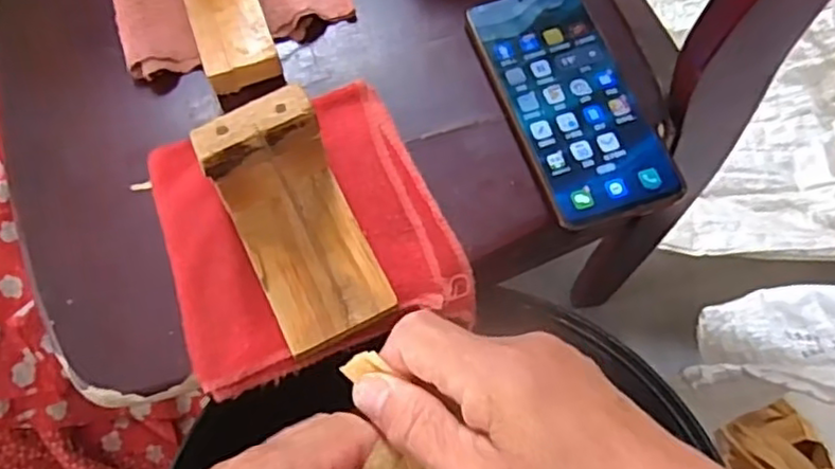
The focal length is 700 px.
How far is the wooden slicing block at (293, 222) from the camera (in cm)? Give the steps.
Opposite edges: (235, 108), (346, 343)
Real size ≈ 13.1 cm
Apparent size = sqrt((346 - 235)^2 + (343 - 108)^2) = 260 px
Distance = focal length * real size / apparent size = 700 * 13.1 / 260 = 35.3 cm
